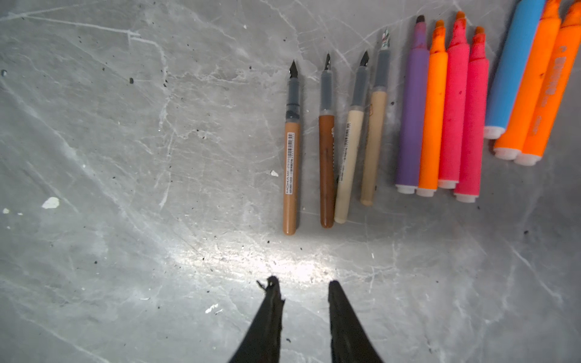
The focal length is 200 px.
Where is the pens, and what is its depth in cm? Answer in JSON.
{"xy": [433, 109], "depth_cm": 14.7}
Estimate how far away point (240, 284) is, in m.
0.163
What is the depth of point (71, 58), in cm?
15.5
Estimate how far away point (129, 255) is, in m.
0.161
